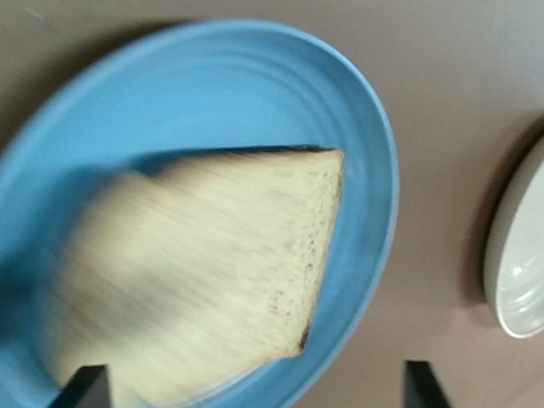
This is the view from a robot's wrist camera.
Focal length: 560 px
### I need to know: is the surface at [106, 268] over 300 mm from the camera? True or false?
False.

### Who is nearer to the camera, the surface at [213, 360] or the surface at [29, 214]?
surface at [29, 214]

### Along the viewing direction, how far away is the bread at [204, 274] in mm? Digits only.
218

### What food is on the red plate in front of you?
The plate is blue; it holds bread.

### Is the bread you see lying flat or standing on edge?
Flat

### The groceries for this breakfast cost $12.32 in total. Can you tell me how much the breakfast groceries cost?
$12.32

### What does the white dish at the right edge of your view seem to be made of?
Glazed ceramic, it seems

